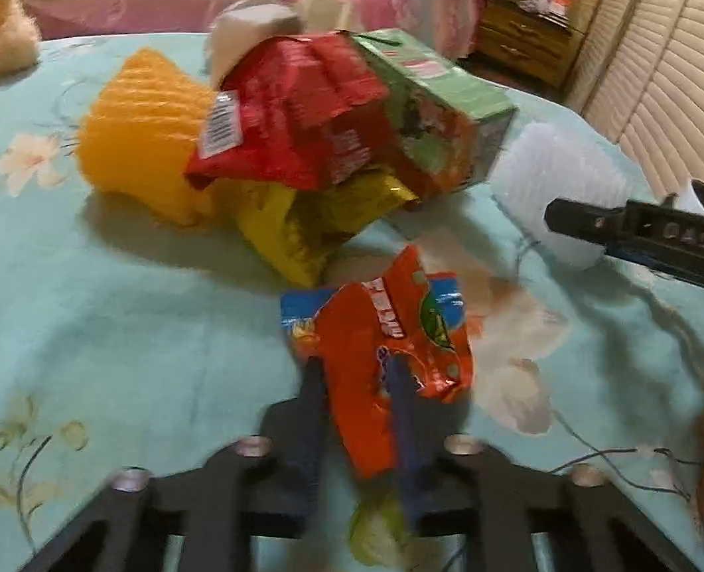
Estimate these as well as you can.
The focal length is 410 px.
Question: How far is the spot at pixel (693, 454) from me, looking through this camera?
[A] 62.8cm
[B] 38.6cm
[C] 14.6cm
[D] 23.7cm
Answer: C

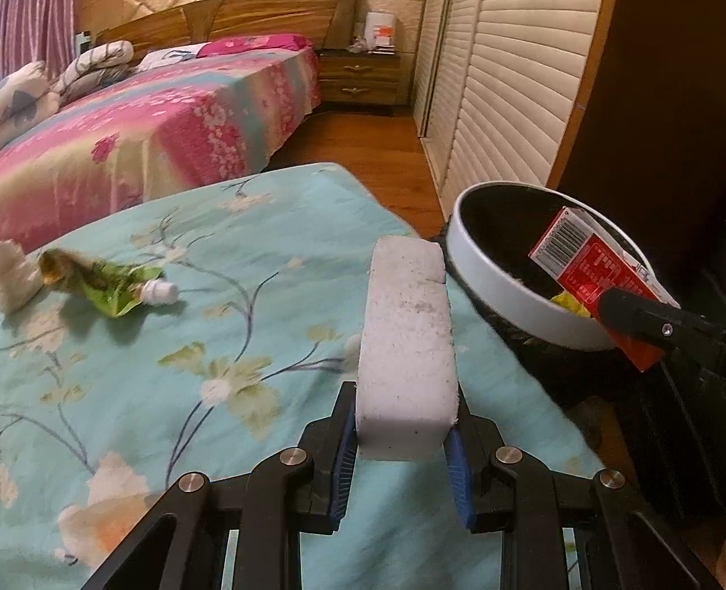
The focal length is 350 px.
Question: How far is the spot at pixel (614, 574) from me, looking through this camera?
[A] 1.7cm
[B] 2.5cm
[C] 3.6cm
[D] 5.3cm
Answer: C

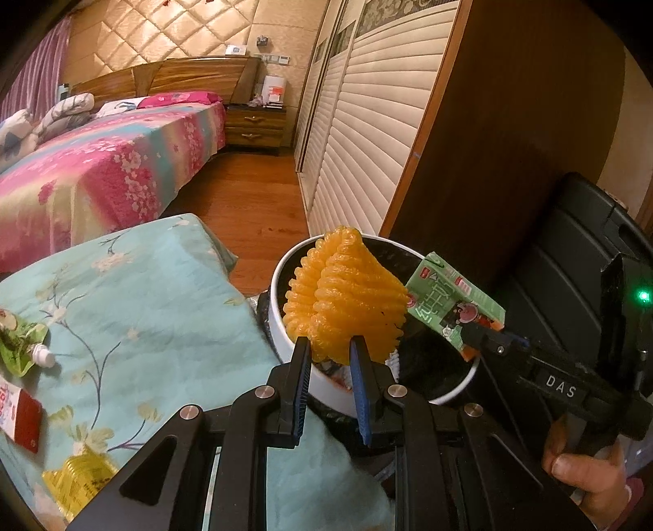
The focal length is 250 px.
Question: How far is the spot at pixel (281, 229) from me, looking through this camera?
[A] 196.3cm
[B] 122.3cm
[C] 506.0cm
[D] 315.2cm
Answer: B

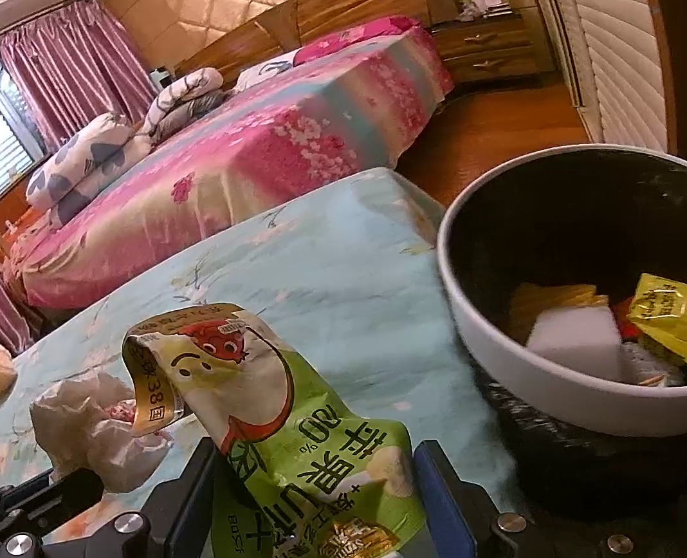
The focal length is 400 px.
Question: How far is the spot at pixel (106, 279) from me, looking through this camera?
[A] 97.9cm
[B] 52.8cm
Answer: A

